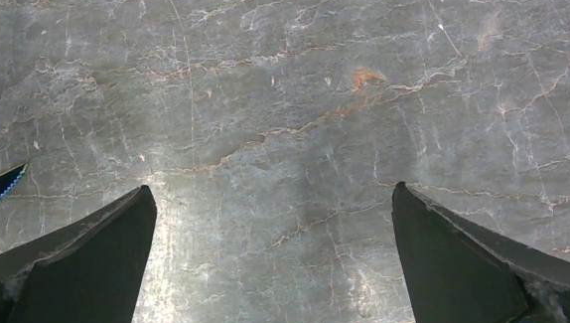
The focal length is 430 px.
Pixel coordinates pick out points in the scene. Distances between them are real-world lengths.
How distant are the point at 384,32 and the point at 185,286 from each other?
0.634ft

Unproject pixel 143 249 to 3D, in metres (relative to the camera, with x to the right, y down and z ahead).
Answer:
(-0.046, 0.028, 0.138)

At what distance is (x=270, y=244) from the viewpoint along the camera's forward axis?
25.5 cm

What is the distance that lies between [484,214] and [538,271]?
17.9 cm

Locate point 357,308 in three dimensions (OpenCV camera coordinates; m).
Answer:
(0.041, 0.084, 0.248)

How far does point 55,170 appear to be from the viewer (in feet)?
0.886

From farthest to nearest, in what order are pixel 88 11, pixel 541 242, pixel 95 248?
pixel 88 11
pixel 541 242
pixel 95 248

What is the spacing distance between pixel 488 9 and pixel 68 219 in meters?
0.285

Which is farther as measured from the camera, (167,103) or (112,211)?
(167,103)

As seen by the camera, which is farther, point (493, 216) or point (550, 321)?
point (493, 216)

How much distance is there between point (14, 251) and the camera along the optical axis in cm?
9.0

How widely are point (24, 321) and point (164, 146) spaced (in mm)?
196

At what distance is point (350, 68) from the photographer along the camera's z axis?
0.837ft

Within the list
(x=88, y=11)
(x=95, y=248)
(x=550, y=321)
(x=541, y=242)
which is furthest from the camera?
(x=88, y=11)

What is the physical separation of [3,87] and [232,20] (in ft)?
0.522

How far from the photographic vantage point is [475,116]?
247mm

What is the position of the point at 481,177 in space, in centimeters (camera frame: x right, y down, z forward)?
(11.1, 0.9, 24.5)

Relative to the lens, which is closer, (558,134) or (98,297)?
(98,297)

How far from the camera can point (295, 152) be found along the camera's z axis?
0.256 meters

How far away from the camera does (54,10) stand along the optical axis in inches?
10.85

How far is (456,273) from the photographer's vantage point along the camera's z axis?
9.9 centimetres

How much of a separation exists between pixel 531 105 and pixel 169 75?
8.46 inches

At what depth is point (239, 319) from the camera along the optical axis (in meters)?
0.254
